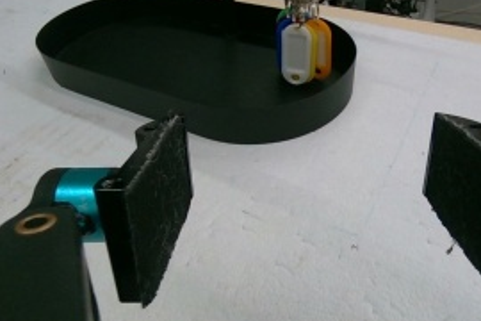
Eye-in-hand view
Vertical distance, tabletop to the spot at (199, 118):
1.8 centimetres.
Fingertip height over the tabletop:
8.9 centimetres.
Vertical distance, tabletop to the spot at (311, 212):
0.0 centimetres.
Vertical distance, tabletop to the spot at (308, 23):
5.5 centimetres.
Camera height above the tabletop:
17.1 centimetres.
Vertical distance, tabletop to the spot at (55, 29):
2.3 centimetres.
